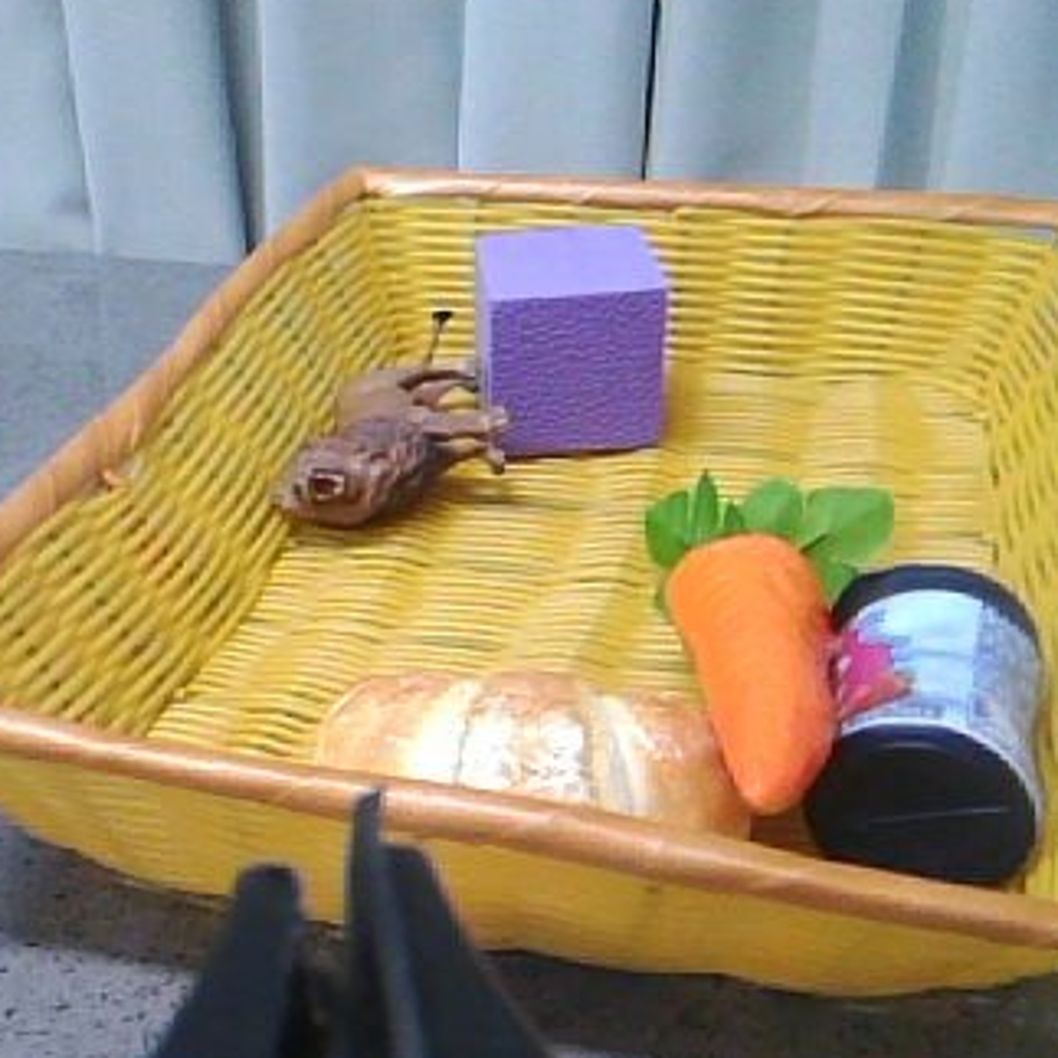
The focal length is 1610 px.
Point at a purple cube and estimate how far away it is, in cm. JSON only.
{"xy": [574, 293], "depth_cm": 53.5}
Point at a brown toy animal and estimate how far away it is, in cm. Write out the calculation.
Location: (394, 440)
Edges: (282, 481), (465, 409)
Span in pixels = sqrt((465 - 282)^2 + (481 - 409)^2) = 197 px
True span ≈ 6.6 cm
Distance = focal length * true span / span in pixels = 1610 * 6.6 / 197 = 53.9 cm
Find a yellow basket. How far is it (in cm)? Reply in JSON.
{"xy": [126, 660], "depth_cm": 43.8}
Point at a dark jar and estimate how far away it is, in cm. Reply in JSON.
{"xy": [931, 791], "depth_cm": 34.4}
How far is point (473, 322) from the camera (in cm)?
62.4
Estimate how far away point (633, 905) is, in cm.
31.1
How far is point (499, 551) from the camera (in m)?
0.521
